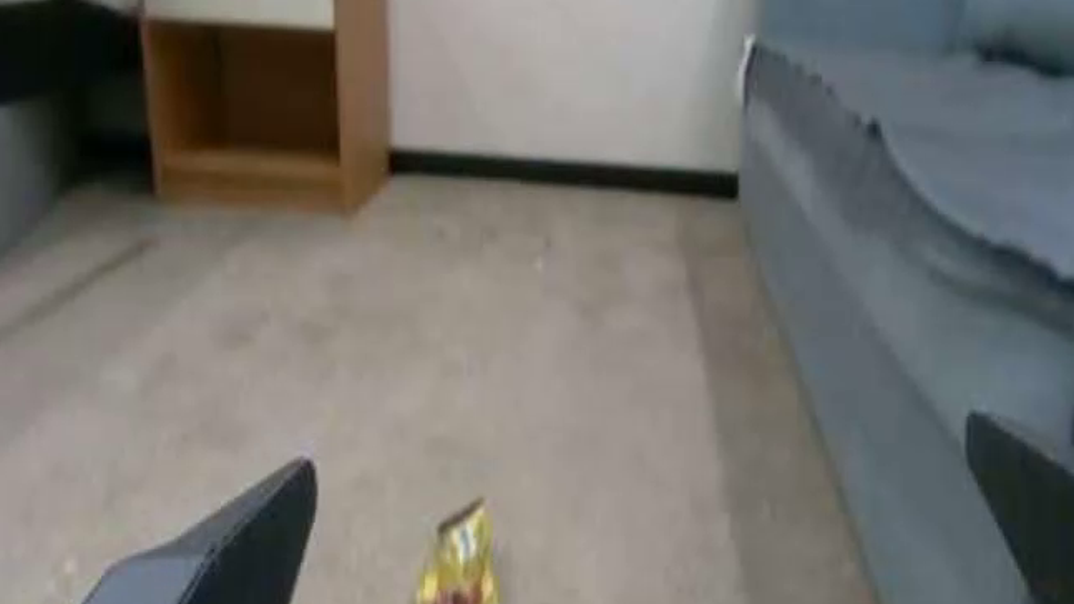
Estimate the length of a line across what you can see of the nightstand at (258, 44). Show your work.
Real size ~ 48.3 cm
Endpoints: (142, 47), (387, 42)
Size in pixels = sqrt((387 - 142)**2 + (47 - 42)**2) = 245 px
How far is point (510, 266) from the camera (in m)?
1.444
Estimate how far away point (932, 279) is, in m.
0.581
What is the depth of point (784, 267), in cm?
109.4
